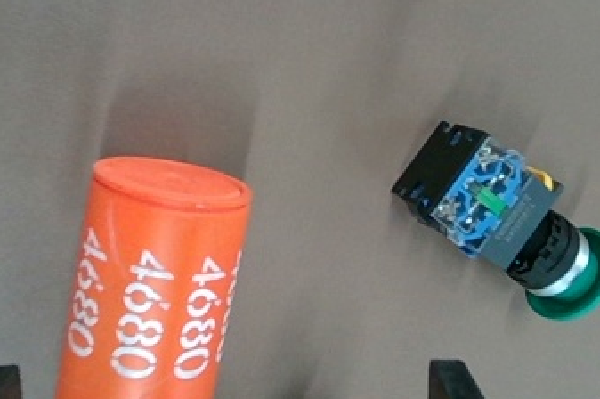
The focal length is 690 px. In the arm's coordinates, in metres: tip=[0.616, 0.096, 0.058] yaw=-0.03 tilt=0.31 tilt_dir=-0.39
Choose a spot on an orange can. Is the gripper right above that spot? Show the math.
Orange can: at (166, 221)
Spot straight below the gripper: (205, 325)
Error right in the picture: about -0.009 m
Error up in the picture: about 0.032 m
Picture right, in the arm's axes = (cos(yaw), sin(yaw)) = (cos(-0.03), sin(-0.03)) = (1.000, -0.030)
Picture up, in the arm's axes = (-sin(yaw), cos(yaw)) = (0.030, 1.000)
Move = error right * picture right + error up * picture up = -0.009 * (1.000, -0.030) + 0.032 * (0.030, 1.000) = (-0.008, 0.032) m
Goal = tip + move = (0.616, 0.096) + (-0.008, 0.032) = (0.608, 0.128) m
Distance to move = sqrt((-0.008)^2 + 0.032^2) = 0.033 m
Lined up (within 0.02 m)? 0.033 >= 0.02, so no
